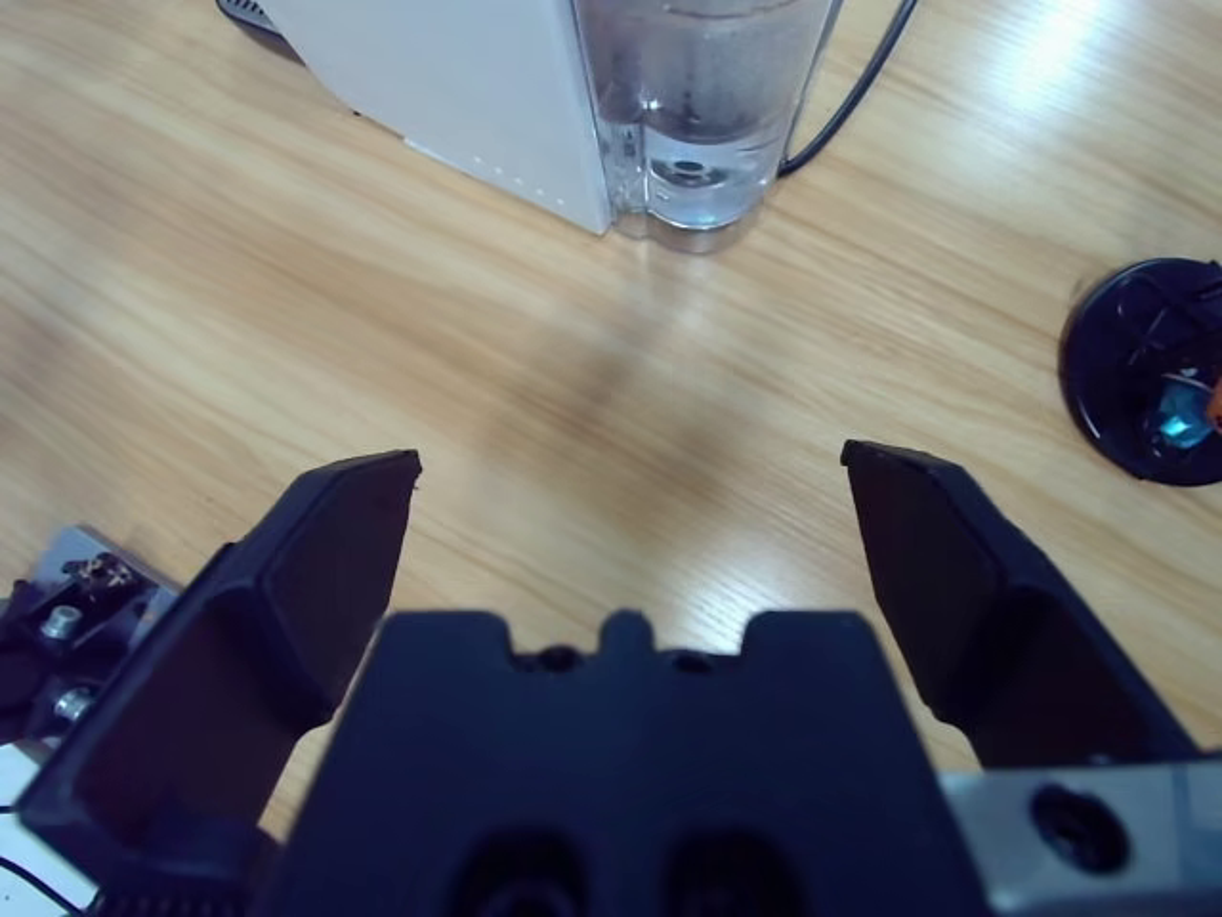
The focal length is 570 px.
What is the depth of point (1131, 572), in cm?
26.5
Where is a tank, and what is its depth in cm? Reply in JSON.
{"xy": [697, 115], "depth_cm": 19.3}
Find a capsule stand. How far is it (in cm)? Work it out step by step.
Location: (1146, 373)
Edge pixels: (1139, 262), (1139, 478)
Apparent size = 478 - 262 = 216 px
Physical size ≈ 10.3 cm
Depth = focal length · physical size / apparent size = 570 · 10.3 / 216 = 27.2 cm
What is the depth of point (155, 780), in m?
0.06
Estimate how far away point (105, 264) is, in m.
0.32
